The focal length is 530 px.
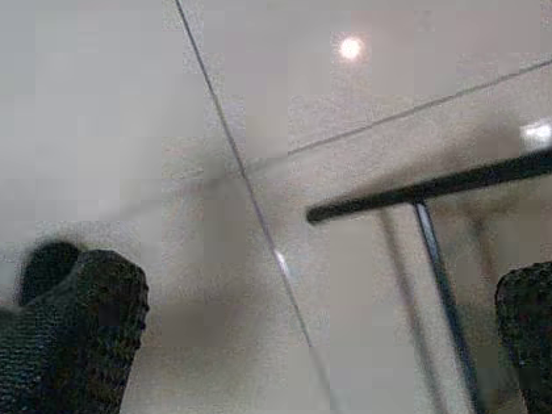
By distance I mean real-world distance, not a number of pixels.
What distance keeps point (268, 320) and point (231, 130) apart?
9.30 inches

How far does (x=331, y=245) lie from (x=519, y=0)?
0.475 m

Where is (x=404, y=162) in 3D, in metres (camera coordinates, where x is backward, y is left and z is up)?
(-0.722, -0.173, 0.060)

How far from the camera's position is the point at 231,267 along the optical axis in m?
0.649

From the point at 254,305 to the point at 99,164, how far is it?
24.6cm

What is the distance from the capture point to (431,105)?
0.732 metres

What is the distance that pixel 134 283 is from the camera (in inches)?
3.93

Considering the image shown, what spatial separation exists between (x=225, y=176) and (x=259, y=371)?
0.241 metres

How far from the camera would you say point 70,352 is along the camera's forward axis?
0.072m

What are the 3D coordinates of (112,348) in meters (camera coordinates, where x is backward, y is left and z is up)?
(-0.083, 0.026, -0.022)

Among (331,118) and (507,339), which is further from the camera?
(331,118)

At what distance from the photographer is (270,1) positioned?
2.186 ft

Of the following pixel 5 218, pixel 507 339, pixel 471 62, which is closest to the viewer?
pixel 507 339

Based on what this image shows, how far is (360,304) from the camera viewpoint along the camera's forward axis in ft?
2.255

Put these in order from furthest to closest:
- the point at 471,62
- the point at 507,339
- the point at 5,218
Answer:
1. the point at 471,62
2. the point at 5,218
3. the point at 507,339

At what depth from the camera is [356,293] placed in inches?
27.04

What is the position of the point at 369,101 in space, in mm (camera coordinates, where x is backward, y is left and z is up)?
(-699, -122, 137)

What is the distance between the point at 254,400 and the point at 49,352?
1.989 ft

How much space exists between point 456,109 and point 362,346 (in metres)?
0.352

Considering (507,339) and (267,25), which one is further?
(267,25)

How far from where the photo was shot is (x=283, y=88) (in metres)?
0.668

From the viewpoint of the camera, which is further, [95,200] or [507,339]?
[95,200]

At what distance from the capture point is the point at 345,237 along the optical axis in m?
0.690
